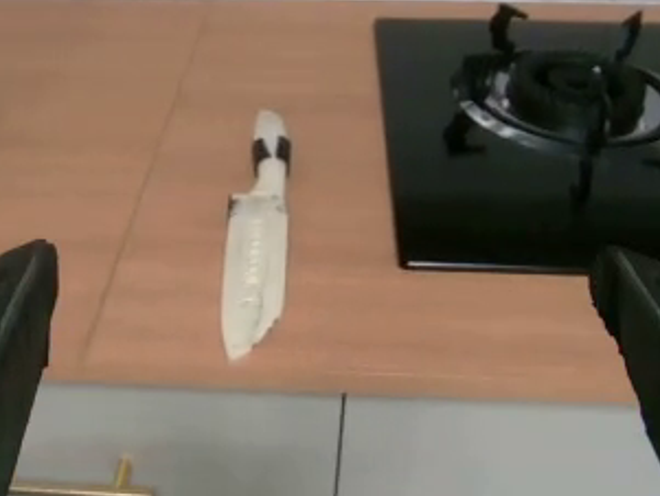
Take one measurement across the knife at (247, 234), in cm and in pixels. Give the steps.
Real size ~ 4.0 cm
Endpoints: (226, 233), (285, 237)
Size in pixels = sqrt((285 - 226)**2 + (237 - 233)**2) = 59 px
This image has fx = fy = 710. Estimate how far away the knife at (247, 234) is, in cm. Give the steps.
Distance = focal length * real size / size in pixels = 710 * 4.0 / 59 = 48.1 cm
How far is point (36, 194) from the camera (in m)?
0.541
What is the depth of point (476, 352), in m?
0.418
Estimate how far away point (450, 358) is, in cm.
41.4
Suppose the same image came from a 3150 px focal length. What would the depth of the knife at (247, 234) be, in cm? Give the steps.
Distance = focal length * real size / size in pixels = 3150 * 4.0 / 59 = 213.6 cm
